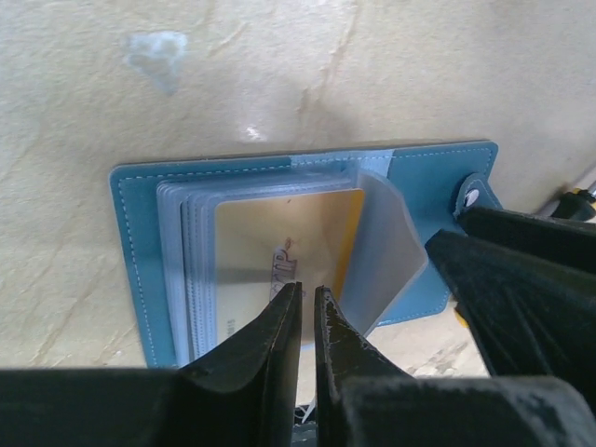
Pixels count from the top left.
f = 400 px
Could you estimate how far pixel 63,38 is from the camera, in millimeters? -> 104 mm
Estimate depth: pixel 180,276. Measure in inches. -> 5.9 in
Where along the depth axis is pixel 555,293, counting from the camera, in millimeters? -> 125 mm
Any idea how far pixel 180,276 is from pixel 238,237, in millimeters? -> 29 mm
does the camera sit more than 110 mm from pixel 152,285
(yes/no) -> yes
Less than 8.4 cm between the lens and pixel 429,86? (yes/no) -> no
